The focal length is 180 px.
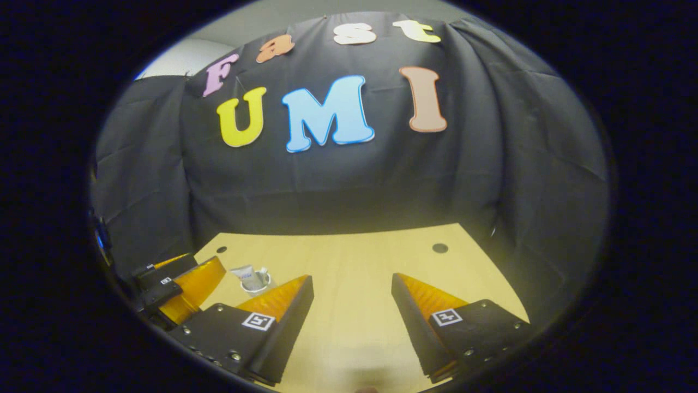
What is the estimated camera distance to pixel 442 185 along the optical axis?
1.956 ft

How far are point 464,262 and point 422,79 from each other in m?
0.71

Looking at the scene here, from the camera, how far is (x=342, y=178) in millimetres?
648

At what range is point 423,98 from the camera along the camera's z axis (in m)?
0.48

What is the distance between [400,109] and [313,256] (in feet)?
2.12

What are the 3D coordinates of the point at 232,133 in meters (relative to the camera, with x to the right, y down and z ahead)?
(-0.559, -0.369, 0.642)

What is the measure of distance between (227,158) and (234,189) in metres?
0.18

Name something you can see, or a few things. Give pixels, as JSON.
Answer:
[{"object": "tube", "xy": [244, 274]}]

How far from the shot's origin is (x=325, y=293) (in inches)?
15.20

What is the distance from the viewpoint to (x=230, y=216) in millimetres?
790

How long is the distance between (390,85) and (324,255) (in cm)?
71.3

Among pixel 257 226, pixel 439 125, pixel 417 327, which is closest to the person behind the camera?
pixel 417 327

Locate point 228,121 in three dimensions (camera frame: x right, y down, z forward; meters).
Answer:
(-0.592, -0.442, 0.622)

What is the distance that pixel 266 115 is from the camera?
1.971 ft

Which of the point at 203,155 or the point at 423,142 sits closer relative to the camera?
the point at 423,142

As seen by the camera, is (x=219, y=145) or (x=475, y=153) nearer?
(x=475, y=153)

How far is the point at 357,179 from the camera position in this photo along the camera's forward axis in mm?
639

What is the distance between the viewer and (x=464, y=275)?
358 mm
